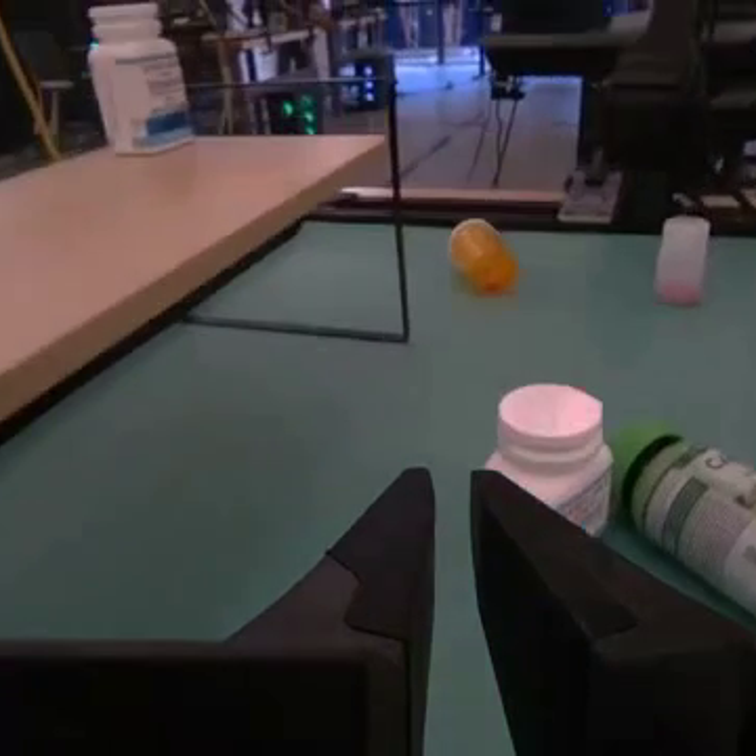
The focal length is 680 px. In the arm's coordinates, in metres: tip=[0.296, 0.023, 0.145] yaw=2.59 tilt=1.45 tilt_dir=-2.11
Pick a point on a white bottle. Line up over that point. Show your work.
White bottle: at (555, 458)
Going straight down, the gripper lands: below the picture
Gap right in the picture ≈ 0.045 m
Gap up in the picture ≈ 0.120 m
Picture right, in the arm's axes = (cos(yaw), sin(yaw)) = (cos(2.59), sin(2.59)) = (-0.852, 0.524)
Picture up, in the arm's axes = (-sin(yaw), cos(yaw)) = (-0.524, -0.852)
Move = gap right * picture right + gap up * picture up = 0.045 * (-0.852, 0.524) + 0.120 * (-0.524, -0.852) = (-0.101, -0.079) m
Target = tip + move = (0.296, 0.023) + (-0.101, -0.079) = (0.195, -0.056) m
Length of the move = sqrt((-0.101)^2 + (-0.079)^2) = 0.128 m
Lined up to begin with (within 0.02 m)? 0.128 >= 0.02, so no
